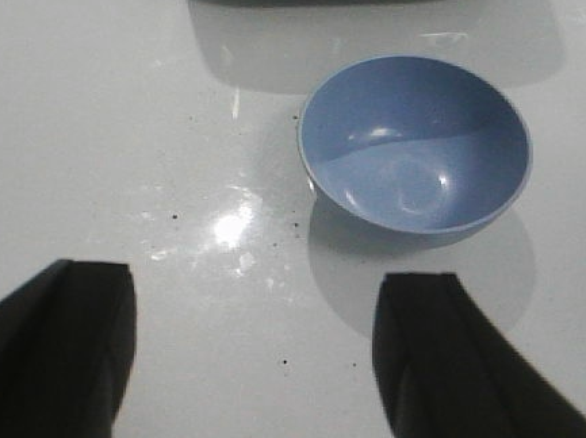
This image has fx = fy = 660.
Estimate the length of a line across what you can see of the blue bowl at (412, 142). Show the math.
True span ≈ 13.3 cm
Edges: (300, 130), (529, 160)
Span in pixels = √((529 - 300)² + (160 - 130)²) = 231 px
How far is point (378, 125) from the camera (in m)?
0.451
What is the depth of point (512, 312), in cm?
38.2
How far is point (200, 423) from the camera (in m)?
0.350
